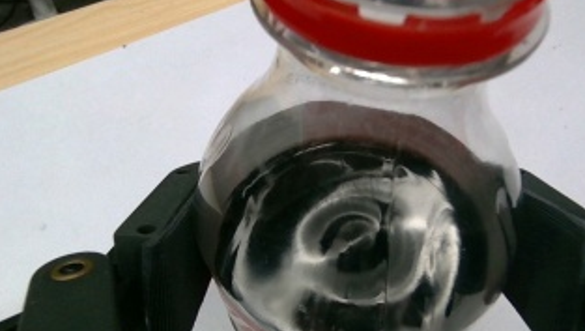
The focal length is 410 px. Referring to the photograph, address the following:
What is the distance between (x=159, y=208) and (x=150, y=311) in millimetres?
21

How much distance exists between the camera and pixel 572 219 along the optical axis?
75 mm

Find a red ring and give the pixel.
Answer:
(406, 28)

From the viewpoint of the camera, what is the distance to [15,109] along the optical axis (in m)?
0.24

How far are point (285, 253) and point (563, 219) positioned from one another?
2.17 inches

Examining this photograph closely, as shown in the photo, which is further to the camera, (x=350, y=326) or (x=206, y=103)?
(x=206, y=103)

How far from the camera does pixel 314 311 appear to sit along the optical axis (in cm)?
7.0

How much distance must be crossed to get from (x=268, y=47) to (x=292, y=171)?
0.21 m

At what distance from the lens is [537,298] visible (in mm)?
82

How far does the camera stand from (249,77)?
249 mm

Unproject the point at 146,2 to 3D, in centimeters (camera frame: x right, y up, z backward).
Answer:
(-11.5, 12.9, -33.6)

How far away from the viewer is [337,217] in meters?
0.07

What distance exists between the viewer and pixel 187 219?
8.5 centimetres

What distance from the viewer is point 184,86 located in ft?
0.81

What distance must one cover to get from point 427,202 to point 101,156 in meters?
0.19

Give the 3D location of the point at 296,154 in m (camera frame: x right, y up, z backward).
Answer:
(0.001, 0.002, -0.072)

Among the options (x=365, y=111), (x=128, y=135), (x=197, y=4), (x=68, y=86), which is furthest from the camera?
(x=197, y=4)

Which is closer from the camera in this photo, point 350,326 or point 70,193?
point 350,326
